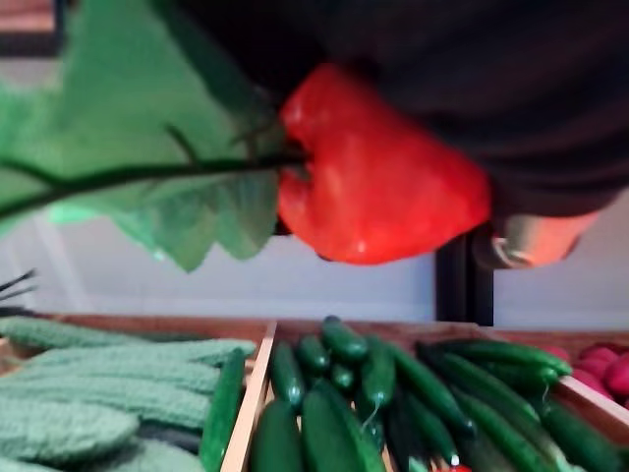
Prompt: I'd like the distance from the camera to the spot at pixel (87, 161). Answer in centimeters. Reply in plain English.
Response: 10.7 cm from the camera.

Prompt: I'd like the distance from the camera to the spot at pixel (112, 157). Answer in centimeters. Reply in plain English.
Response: 11.1 cm from the camera.

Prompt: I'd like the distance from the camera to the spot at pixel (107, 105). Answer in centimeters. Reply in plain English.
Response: 10.1 cm from the camera.

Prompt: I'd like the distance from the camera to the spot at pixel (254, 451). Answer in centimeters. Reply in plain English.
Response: 24.0 cm from the camera.

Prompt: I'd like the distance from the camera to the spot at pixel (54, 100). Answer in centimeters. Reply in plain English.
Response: 9.3 cm from the camera.

